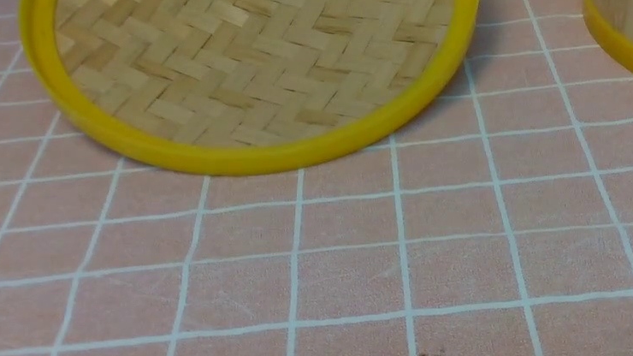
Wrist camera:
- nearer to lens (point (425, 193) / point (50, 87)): Point (425, 193)
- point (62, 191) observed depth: 0.393 meters
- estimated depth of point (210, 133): 0.404 meters
